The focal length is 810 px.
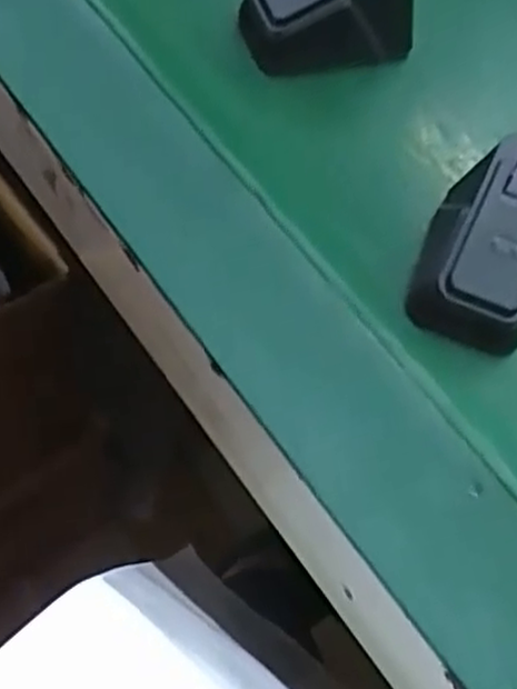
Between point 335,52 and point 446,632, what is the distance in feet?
0.772

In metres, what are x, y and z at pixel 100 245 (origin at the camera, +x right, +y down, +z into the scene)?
(-0.061, -0.038, 0.315)

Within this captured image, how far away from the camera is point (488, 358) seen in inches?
11.67

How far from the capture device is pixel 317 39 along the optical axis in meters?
0.346

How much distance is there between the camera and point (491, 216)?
11.31 inches

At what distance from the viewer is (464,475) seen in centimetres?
26.0

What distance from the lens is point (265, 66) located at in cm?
34.9

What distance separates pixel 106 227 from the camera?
303 millimetres

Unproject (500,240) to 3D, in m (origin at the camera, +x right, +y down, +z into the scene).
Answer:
(0.079, -0.033, 0.286)

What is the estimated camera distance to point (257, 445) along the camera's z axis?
0.293 metres

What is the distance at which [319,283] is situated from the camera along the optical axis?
28.8 centimetres

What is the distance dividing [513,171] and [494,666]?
163 millimetres

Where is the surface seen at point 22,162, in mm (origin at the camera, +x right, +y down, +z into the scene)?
(-101, -77, 346)

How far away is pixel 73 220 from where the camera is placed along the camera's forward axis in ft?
1.035
